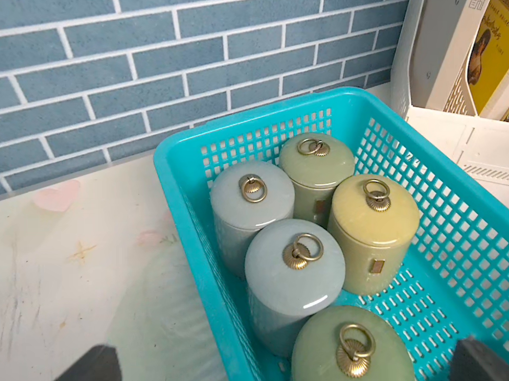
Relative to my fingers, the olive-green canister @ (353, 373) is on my right.
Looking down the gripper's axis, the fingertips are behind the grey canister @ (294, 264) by 140 mm.
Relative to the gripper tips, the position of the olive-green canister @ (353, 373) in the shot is lower.
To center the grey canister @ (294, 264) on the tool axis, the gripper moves 7 mm right and 107 mm down.
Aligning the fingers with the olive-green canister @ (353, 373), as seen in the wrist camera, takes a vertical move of 127 mm down.
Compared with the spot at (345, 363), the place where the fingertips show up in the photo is higher.
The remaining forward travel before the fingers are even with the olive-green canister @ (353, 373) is 73 mm.
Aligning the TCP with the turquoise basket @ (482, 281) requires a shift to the right.
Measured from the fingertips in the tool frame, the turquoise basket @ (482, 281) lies 181 mm right, 158 mm down and 172 mm forward.
